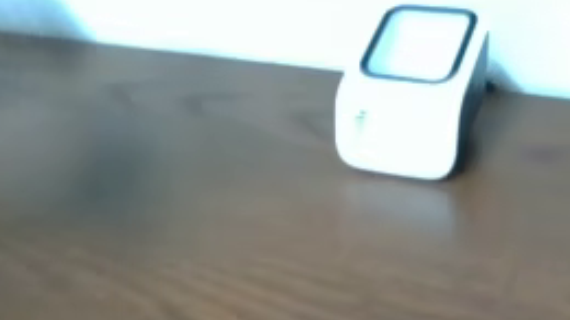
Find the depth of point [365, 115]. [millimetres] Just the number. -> 484
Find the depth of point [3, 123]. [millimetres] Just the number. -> 654
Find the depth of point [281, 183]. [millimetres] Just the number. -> 511
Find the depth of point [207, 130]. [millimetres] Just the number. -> 598
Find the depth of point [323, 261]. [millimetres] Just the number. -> 422
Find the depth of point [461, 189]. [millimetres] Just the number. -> 475
